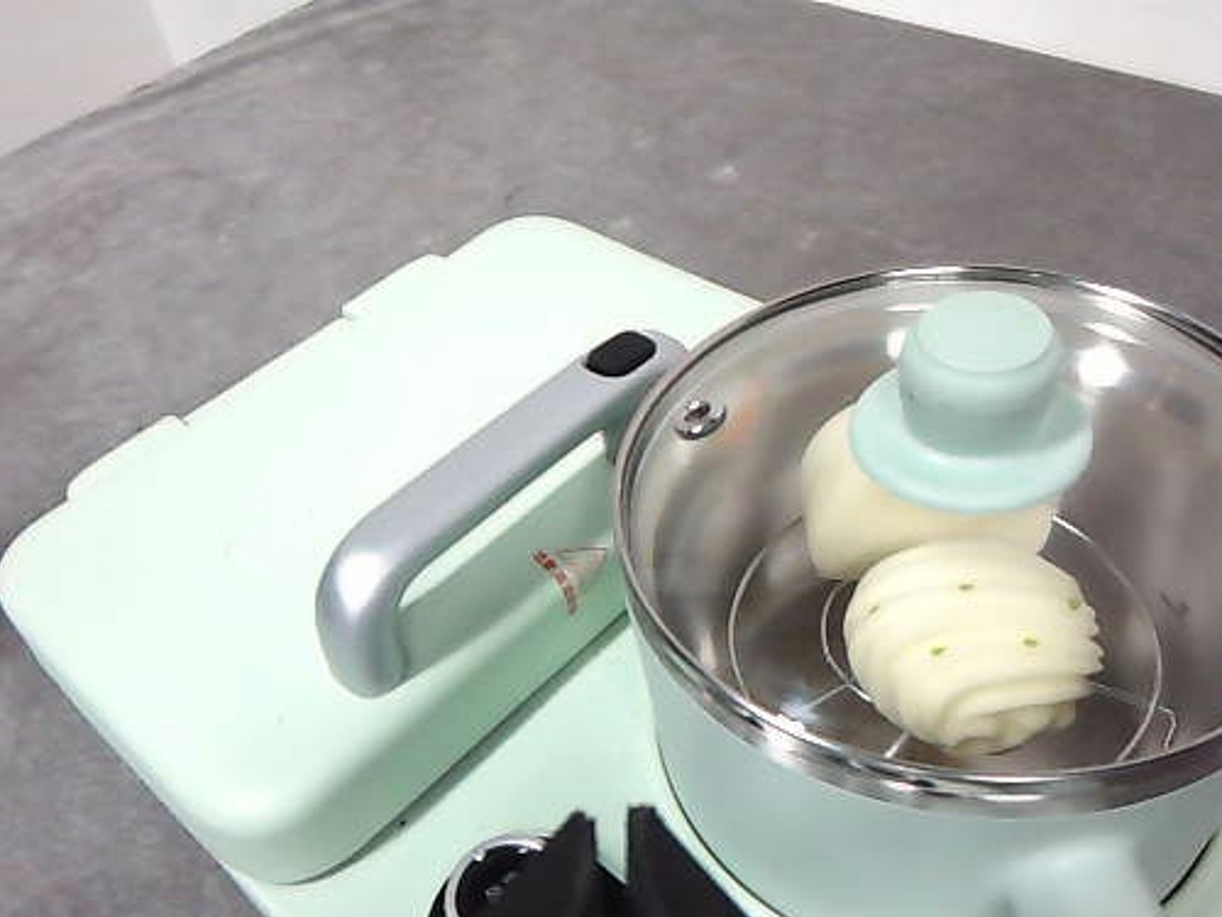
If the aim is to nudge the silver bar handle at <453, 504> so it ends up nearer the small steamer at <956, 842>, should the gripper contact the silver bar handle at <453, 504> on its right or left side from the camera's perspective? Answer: left
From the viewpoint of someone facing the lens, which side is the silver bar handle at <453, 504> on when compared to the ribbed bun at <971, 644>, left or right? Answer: right
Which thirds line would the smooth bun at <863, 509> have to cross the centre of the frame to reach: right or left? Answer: left
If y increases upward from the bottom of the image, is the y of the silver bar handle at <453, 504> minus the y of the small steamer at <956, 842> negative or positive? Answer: positive
